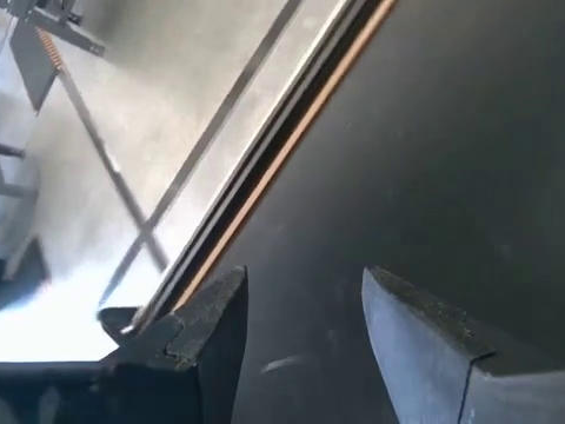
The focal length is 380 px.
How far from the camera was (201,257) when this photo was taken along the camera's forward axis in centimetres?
41.1

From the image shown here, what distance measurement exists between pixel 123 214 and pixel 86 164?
0.59m

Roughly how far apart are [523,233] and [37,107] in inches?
140.67

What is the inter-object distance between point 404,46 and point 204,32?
1.80 meters

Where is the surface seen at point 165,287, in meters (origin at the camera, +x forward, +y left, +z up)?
(0.427, 0.133, -0.086)

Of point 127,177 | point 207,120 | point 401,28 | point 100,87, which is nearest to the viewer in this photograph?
point 401,28

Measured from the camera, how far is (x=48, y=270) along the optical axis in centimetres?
240.3

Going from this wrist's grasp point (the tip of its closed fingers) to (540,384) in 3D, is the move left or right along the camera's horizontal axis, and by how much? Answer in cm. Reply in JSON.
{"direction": "right", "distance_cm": 2.4}

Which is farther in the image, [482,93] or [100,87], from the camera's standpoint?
[100,87]

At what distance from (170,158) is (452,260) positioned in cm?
176.5

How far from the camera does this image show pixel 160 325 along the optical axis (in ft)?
0.23

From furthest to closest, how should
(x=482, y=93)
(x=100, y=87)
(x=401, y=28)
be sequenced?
1. (x=100, y=87)
2. (x=401, y=28)
3. (x=482, y=93)

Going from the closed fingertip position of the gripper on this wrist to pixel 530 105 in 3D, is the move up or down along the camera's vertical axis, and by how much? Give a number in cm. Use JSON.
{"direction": "up", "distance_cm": 8.8}

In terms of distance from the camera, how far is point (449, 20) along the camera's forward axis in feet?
0.94

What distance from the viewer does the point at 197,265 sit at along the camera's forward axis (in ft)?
1.36

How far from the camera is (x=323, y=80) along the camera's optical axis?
34.3cm

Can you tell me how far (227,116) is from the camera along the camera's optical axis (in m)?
1.68

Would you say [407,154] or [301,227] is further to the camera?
[301,227]

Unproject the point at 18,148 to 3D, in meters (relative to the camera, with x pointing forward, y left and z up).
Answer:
(3.061, 2.183, 0.520)

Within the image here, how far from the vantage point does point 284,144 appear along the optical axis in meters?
0.36

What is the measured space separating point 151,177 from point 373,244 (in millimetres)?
1812

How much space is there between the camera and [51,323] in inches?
88.98

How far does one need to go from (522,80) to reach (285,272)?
0.22 meters

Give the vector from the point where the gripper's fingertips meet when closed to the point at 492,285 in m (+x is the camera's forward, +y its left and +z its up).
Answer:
(0.130, -0.124, -0.026)

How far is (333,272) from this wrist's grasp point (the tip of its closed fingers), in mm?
201

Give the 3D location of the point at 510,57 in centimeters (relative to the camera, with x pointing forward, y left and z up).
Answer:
(25.8, -15.2, 10.4)

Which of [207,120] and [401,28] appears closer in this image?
[401,28]
